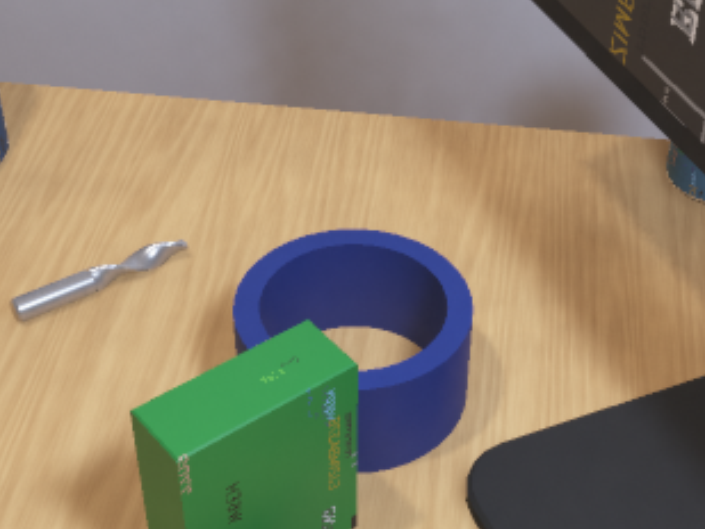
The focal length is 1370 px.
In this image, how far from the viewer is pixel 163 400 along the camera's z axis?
0.46 m

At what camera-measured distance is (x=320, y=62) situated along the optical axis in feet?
3.49

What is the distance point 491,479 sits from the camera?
0.53 metres

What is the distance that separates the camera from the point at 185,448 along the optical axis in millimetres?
441

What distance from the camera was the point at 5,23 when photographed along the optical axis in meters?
1.08

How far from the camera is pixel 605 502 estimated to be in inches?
20.60
